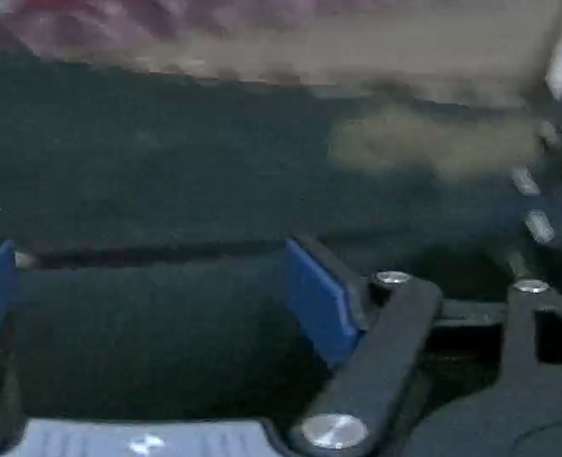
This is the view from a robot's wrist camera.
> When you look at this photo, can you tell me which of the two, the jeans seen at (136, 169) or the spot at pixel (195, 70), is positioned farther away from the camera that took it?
the spot at pixel (195, 70)
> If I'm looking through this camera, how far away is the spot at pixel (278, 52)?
0.63 metres
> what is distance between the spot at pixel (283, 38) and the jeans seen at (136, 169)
0.25 metres
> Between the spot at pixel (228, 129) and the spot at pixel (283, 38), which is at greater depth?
the spot at pixel (283, 38)
